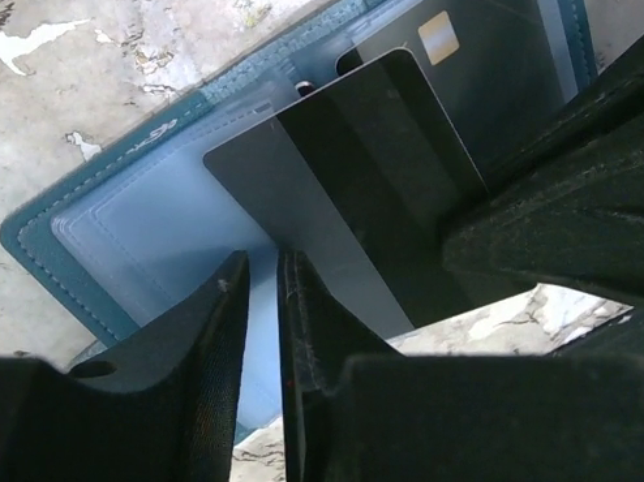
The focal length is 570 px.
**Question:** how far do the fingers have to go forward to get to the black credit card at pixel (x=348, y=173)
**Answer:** about 0.8 centimeters

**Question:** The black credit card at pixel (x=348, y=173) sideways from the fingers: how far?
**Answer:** right: 2.1 centimeters

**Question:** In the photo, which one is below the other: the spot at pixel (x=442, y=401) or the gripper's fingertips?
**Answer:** the spot at pixel (x=442, y=401)

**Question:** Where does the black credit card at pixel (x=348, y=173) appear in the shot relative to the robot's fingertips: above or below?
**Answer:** above

